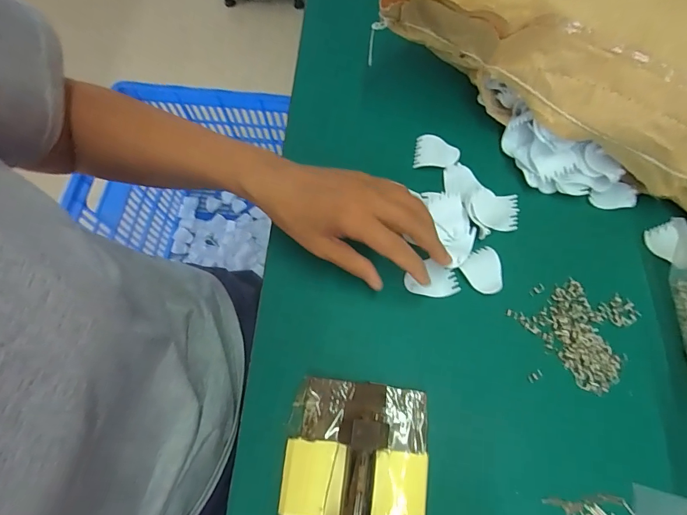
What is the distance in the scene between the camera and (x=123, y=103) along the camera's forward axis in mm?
354

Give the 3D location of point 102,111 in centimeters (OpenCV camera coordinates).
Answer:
(-20.1, -12.3, 34.7)

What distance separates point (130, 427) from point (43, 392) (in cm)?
10.8

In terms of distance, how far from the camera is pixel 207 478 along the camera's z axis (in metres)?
0.401

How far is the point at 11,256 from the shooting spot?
0.202 meters

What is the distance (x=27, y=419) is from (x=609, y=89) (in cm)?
45.5

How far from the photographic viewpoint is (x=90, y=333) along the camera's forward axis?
227 mm

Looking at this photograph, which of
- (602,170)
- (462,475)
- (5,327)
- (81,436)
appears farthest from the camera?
(602,170)

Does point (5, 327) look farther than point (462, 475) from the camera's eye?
No

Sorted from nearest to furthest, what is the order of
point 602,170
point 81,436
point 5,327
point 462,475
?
1. point 5,327
2. point 81,436
3. point 462,475
4. point 602,170

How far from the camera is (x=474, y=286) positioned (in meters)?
0.357

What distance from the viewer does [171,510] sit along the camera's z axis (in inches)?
14.24

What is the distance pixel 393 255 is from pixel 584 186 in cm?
22.9

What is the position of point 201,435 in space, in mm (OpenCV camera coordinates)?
(-130, 166, 377)

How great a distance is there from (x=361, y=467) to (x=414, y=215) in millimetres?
191

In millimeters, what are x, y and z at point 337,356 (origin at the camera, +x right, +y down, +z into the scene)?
(-4, 90, 356)

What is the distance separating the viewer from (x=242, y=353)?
1.539 feet

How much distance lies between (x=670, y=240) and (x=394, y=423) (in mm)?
322

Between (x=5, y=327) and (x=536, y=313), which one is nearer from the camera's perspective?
(x=5, y=327)

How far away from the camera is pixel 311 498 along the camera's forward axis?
293 millimetres

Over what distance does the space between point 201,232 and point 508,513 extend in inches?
40.77

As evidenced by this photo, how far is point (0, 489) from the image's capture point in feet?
0.640

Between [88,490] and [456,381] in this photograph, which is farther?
[456,381]
